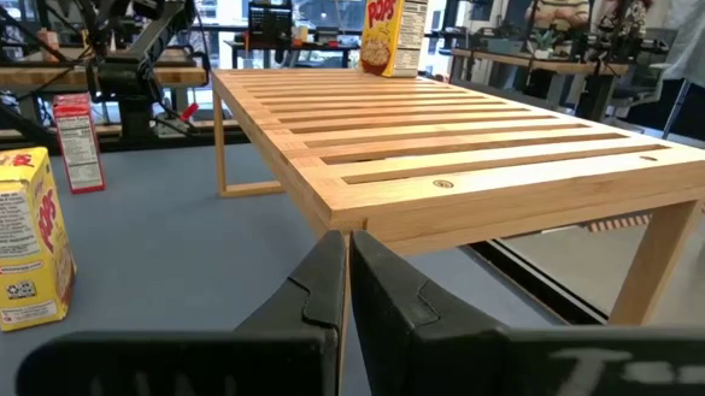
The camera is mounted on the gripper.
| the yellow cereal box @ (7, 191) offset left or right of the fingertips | 8.6 inches to the left |
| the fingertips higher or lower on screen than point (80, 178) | lower |
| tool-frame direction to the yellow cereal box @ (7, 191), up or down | down |
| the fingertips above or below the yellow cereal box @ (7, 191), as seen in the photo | below |
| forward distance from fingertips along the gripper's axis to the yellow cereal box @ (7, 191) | 5.7 inches |
